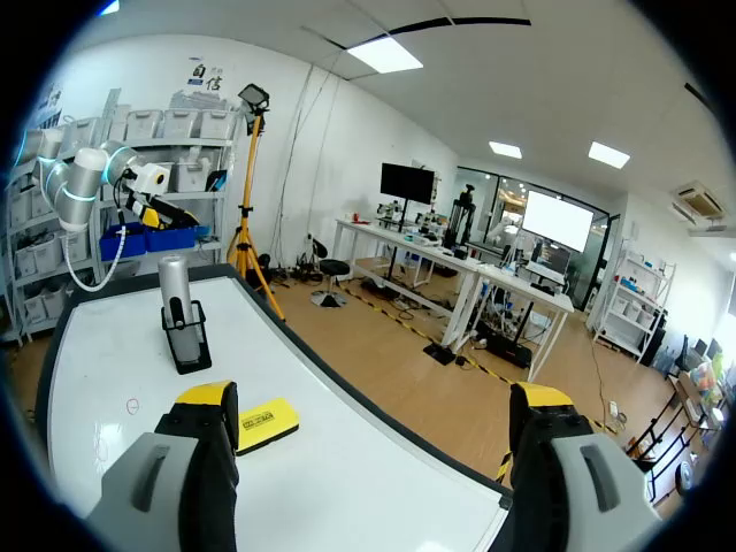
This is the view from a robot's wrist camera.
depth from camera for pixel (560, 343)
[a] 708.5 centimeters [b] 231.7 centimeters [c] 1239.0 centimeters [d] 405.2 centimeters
b
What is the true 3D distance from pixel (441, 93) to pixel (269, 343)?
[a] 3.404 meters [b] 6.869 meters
a
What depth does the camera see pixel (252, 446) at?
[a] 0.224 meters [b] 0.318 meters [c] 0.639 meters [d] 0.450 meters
a
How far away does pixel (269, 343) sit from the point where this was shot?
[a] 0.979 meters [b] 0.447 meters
b
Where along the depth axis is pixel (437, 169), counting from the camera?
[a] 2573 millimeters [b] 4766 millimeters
b
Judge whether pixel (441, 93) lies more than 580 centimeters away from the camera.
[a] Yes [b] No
b
